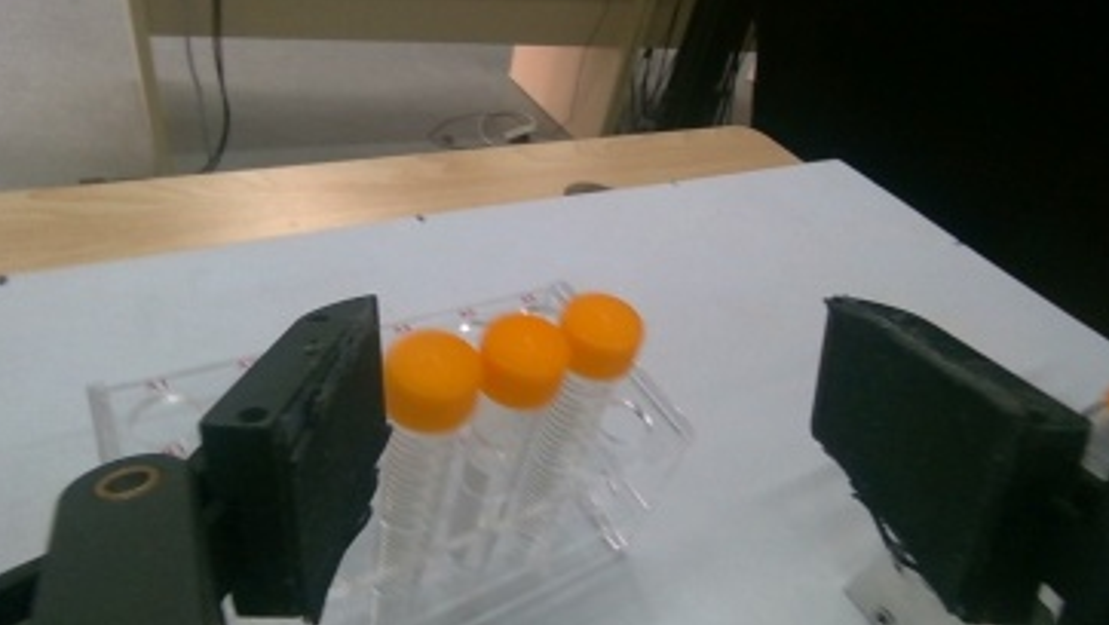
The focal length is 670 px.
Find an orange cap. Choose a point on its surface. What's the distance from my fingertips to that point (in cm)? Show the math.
Where the fingertips would meet: at (592, 368), depth ~ 11.2 cm
Orange cap: at (430, 363), depth ~ 13.7 cm
Ahead = object depth - fingertip depth = 13.7 - 11.2 = 2.5 cm
Right of the fingertips ~ -3.1 cm
Down from the fingertips ~ 0.0 cm
Distance = sqrt(ahead**2 + right**2 + down**2) = sqrt(2.5**2 + (-3.1)**2 + 0.0**2) = 4.0 cm
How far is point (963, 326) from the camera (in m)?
0.42
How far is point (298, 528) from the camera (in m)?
0.07
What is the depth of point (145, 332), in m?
0.28
